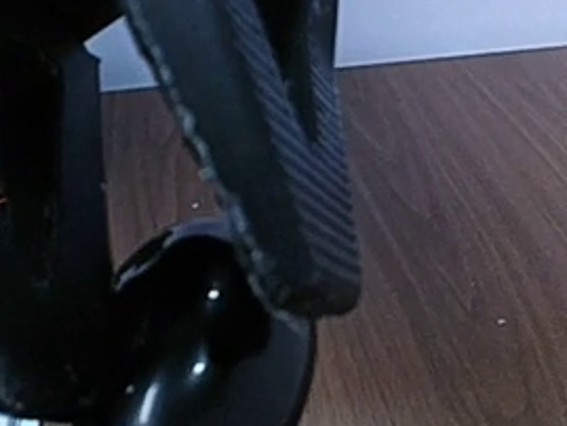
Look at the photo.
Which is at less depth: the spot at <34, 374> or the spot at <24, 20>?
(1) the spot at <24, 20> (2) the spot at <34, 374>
(2)
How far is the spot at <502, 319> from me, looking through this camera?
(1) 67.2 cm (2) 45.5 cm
(2)
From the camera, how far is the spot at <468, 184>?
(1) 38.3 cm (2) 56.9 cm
(2)
